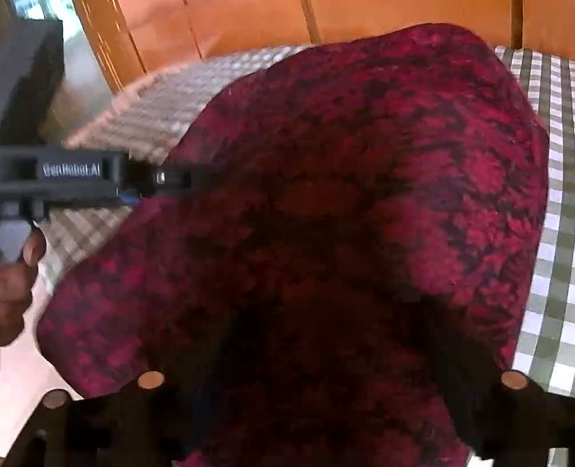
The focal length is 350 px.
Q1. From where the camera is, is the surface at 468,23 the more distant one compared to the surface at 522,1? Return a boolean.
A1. True

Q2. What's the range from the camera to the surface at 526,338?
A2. That's 168 mm.

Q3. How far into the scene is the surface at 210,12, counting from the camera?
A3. The camera is 695 mm from the surface at 210,12.

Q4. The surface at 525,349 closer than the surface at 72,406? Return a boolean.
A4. False

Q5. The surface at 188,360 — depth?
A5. Close to 87 mm.

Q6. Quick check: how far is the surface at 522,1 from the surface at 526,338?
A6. It's about 458 mm.

